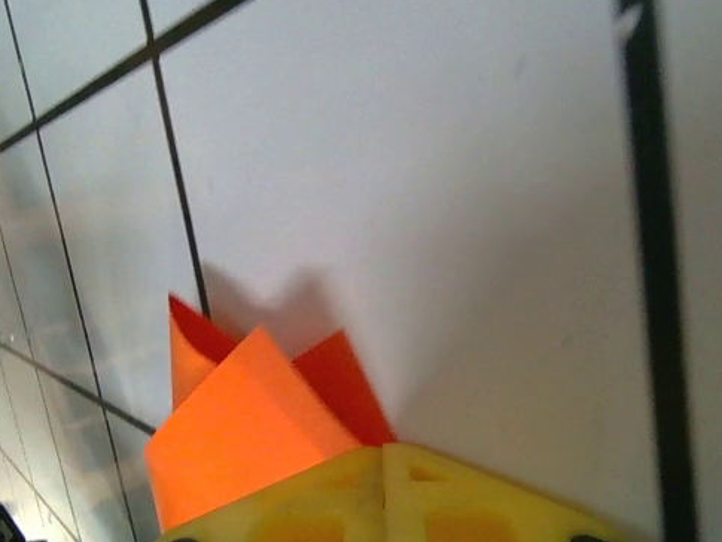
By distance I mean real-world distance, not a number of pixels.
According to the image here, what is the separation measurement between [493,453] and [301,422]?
0.130 feet

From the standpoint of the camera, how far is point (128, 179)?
14.9 centimetres

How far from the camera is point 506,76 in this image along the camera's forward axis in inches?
2.54

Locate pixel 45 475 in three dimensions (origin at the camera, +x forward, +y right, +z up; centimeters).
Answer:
(33.8, -18.0, -11.7)

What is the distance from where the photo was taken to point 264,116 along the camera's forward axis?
0.328ft

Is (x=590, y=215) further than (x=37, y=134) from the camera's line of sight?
No

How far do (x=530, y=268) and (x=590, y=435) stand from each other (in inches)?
0.80

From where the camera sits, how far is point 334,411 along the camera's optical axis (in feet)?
0.34

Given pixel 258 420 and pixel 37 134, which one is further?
pixel 37 134

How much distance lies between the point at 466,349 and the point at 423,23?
1.65 inches

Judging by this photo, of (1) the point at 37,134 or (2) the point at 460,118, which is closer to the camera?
(2) the point at 460,118

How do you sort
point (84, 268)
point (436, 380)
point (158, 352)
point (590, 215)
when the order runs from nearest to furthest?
point (590, 215) < point (436, 380) < point (158, 352) < point (84, 268)

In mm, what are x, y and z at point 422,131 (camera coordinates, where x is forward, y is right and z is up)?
(75, 8, 18)

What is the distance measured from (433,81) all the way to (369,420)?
5.4 centimetres

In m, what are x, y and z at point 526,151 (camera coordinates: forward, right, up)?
(0.065, 0.018, 0.013)

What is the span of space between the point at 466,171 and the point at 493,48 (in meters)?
0.01

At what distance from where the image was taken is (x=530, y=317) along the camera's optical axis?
0.229 feet

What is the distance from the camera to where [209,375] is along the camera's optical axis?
4.88 inches

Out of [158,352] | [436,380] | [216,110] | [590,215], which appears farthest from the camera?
[158,352]

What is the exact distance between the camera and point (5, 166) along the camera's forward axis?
0.24 metres

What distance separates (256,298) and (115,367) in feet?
0.33

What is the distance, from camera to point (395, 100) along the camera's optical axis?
7.7 cm

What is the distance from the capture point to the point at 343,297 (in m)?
0.10
